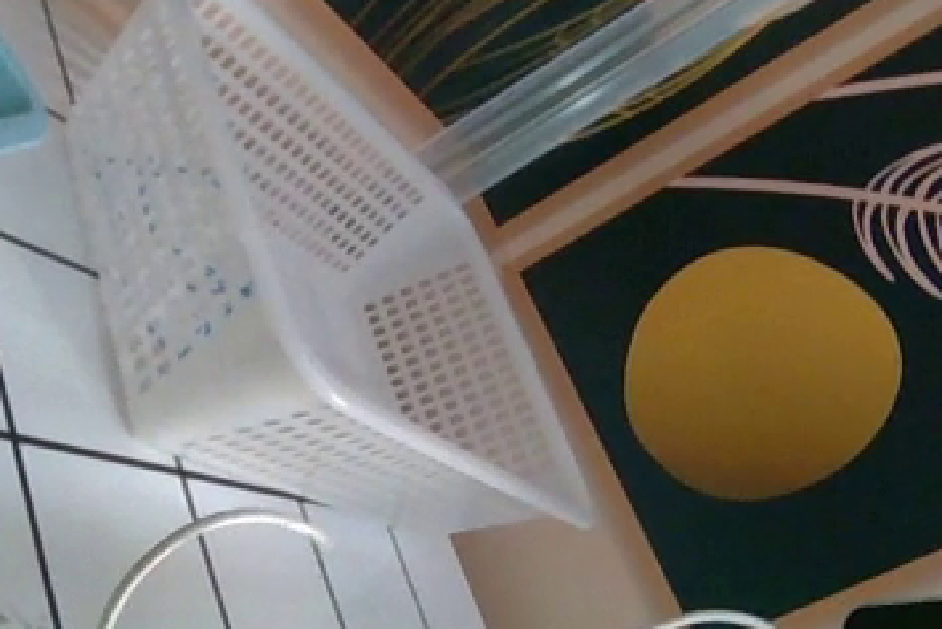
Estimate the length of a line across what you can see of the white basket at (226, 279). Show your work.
Real size ≈ 31.7 cm
Edges: (81, 101), (501, 521)
Apparent size = √((501 − 81)² + (521 − 101)²) = 594 px
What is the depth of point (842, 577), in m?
0.67
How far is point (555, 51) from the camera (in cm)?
78.6
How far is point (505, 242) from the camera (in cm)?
82.8
